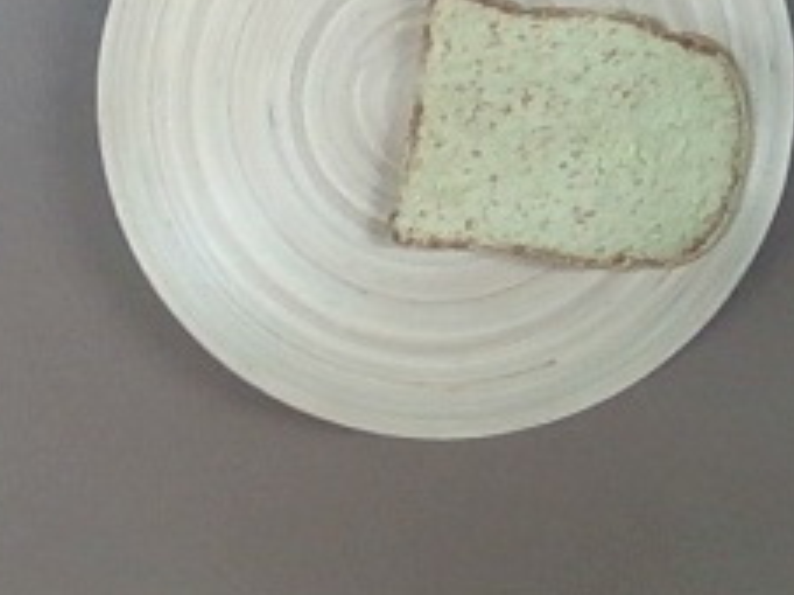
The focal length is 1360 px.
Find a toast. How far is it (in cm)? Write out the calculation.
Location: (571, 134)
Opposite edges: (415, 115), (747, 163)
Size in pixels = sqrt((747 - 415)**2 + (163 - 115)**2) = 335 px
Physical size ~ 14.3 cm
Depth = focal length * physical size / size in pixels = 1360 * 14.3 / 335 = 58.1 cm
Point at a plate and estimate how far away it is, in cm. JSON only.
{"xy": [246, 110], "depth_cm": 61.8}
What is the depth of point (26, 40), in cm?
64.0
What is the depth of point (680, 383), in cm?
64.3
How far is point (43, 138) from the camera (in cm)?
64.5
